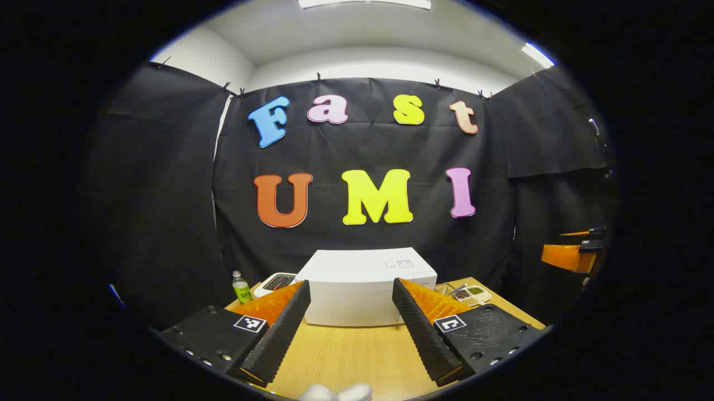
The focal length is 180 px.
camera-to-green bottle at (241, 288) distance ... 44.5 centimeters.
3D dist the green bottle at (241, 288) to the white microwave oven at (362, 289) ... 41.1 centimeters.
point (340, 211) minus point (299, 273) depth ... 39.6 centimeters.
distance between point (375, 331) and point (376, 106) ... 114.9 centimeters.
